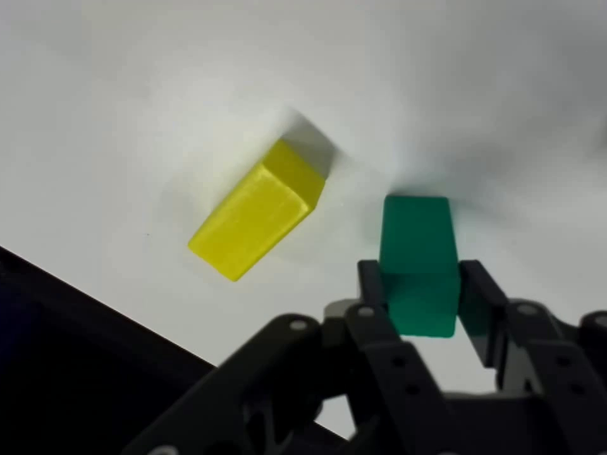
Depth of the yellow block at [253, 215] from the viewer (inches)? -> The camera is separated from the yellow block at [253, 215] by 7.8 in.
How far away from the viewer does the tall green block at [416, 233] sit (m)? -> The z-distance from the camera to the tall green block at [416, 233] is 0.185 m.
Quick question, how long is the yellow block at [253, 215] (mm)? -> The longest measurement of the yellow block at [253, 215] is around 64 mm.
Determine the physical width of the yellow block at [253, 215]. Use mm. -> The real width of the yellow block at [253, 215] is roughly 29 mm.
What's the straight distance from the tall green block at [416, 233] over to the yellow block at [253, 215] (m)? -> distance from the tall green block at [416, 233] to the yellow block at [253, 215] is roughly 0.069 m
